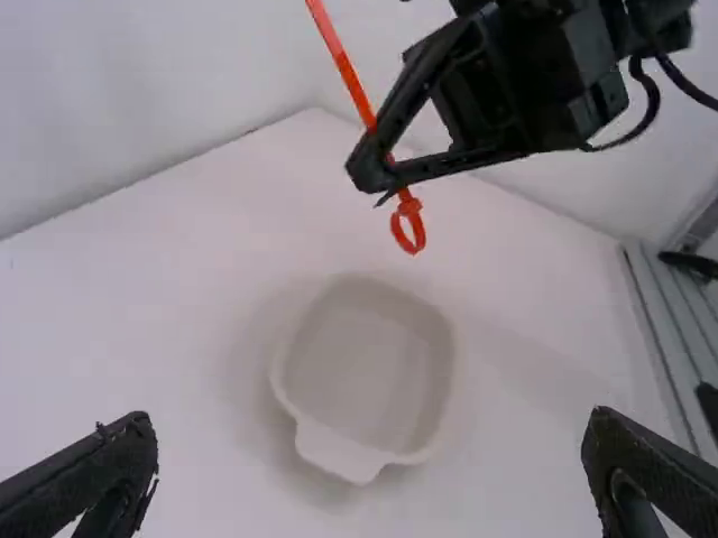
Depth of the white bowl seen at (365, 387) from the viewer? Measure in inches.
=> 15.0
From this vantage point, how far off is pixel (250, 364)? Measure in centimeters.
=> 36.6
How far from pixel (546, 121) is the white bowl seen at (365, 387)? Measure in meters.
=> 0.268
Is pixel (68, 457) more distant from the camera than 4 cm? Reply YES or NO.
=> YES
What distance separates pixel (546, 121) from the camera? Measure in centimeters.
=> 18.5
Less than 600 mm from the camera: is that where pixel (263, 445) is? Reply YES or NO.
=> YES
